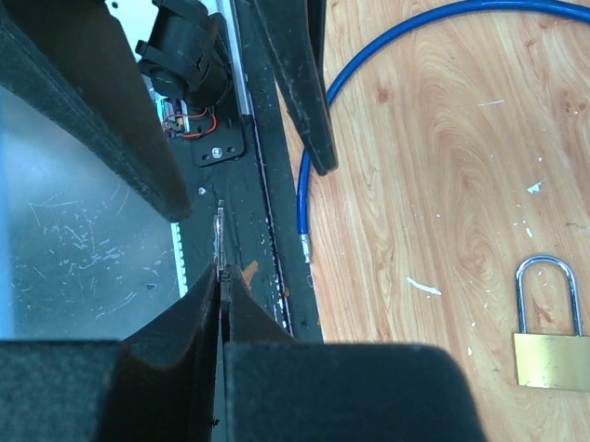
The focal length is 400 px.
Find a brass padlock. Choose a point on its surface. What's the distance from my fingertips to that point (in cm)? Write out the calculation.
Where the fingertips would meet: at (224, 273), depth ≈ 14.9 cm
Brass padlock: at (555, 357), depth ≈ 34.1 cm
Forward = object depth − fingertip depth = 34.1 − 14.9 = 19.2 cm
Right of the fingertips ≈ 27.8 cm
Down from the fingertips ≈ 9.8 cm
Straight-line distance = √(forward² + right² + down²) = √(19.2² + 27.8² + 9.8²) = 35.2 cm
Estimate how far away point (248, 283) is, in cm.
47.3
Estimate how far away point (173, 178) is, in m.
0.125
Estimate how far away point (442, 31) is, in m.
0.423
